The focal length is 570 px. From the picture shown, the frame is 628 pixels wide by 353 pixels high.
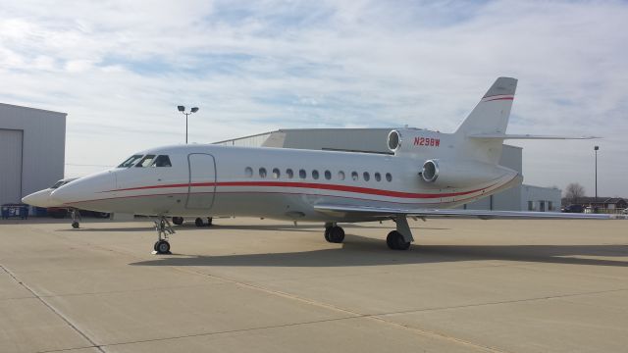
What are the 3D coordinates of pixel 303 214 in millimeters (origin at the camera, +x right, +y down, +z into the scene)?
(-328, 1204, 18125)

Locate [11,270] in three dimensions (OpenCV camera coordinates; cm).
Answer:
(-666, 206, 1252)

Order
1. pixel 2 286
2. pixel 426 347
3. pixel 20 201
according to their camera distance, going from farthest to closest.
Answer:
pixel 20 201
pixel 2 286
pixel 426 347

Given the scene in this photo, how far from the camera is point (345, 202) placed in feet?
62.4

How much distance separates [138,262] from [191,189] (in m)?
2.85

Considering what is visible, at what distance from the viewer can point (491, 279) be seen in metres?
11.8

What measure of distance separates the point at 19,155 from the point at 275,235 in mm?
28665

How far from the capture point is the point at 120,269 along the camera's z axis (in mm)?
12664

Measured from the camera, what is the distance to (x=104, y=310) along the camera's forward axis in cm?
820

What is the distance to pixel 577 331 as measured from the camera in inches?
282

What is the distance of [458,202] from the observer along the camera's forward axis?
846 inches

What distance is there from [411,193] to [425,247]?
6.73 feet

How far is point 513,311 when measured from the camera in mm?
8438

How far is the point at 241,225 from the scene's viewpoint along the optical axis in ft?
107

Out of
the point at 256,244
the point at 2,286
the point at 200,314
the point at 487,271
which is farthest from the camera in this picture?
the point at 256,244

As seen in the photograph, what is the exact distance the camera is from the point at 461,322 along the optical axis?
7.67 metres

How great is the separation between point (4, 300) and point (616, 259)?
1623cm

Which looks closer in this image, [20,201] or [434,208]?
[434,208]

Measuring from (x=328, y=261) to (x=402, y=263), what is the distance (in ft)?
6.30

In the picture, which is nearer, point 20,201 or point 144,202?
point 144,202

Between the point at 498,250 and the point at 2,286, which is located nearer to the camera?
the point at 2,286

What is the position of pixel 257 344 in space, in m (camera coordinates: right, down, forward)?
(-0.64, 1.90, 6.43)

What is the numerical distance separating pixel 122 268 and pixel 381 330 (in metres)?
7.73
